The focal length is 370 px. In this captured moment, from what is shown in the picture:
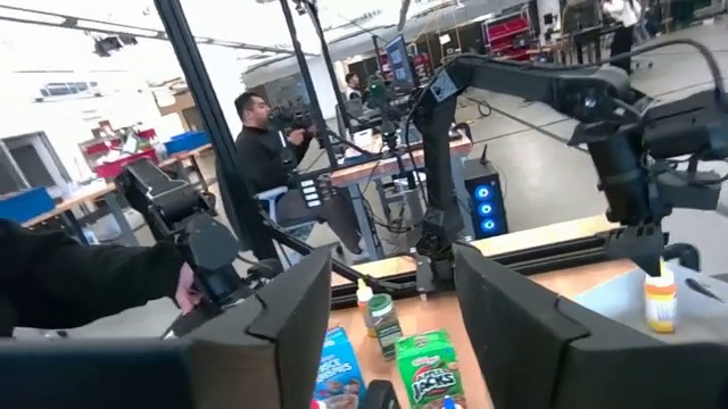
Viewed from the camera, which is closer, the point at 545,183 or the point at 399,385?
the point at 399,385

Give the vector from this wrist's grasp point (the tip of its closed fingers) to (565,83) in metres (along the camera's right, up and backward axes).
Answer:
(0.243, 0.167, -0.349)

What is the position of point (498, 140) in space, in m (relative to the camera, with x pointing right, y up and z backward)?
(1.797, 0.818, -4.873)

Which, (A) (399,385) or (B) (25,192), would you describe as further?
(B) (25,192)

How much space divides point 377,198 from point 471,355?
95.55 inches

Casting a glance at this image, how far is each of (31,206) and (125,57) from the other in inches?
105.50

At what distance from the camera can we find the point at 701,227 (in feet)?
6.663

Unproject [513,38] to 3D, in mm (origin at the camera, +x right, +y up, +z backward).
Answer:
(2074, 2257, -5050)

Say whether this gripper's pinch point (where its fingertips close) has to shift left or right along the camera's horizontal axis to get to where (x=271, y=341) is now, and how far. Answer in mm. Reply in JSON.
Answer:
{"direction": "left", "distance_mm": 25}

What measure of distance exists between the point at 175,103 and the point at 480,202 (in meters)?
4.366

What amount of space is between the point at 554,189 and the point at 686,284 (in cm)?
280.0

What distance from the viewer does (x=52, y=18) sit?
10.599 feet

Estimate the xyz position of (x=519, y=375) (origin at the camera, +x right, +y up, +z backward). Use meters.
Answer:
(0.031, -0.034, -0.073)

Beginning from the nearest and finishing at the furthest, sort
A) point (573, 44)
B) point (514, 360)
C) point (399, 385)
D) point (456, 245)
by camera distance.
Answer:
point (514, 360)
point (399, 385)
point (456, 245)
point (573, 44)

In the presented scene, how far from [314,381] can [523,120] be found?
219.86 inches

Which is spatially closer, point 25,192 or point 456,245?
point 456,245

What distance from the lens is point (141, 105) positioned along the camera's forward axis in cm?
477.8

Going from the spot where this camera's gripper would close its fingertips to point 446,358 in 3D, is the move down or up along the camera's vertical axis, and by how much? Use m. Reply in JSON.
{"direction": "down", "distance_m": 0.180}

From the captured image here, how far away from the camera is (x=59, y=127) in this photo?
14.007 feet

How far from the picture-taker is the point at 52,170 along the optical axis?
4.255 metres

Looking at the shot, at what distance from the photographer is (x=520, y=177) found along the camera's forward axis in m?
3.508

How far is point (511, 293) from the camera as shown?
7.6 cm

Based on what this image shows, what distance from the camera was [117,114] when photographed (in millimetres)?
4624

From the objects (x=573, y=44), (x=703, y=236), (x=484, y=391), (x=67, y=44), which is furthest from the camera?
(x=573, y=44)

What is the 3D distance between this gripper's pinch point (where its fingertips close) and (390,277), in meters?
0.757

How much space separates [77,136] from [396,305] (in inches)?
201.49

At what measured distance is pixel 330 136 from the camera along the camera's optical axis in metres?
2.185
